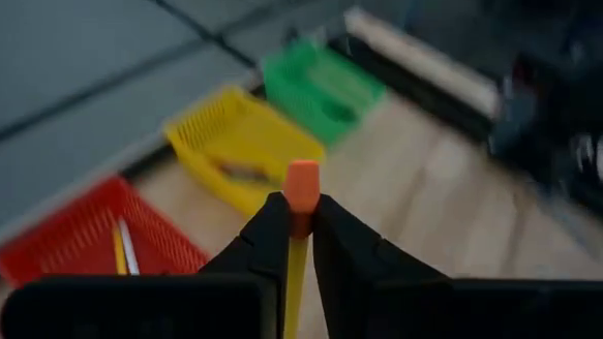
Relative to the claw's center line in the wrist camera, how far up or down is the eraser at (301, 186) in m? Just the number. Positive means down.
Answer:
-0.012
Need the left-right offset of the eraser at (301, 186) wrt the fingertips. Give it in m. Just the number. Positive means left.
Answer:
0.002
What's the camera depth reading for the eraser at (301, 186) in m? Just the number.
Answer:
0.101
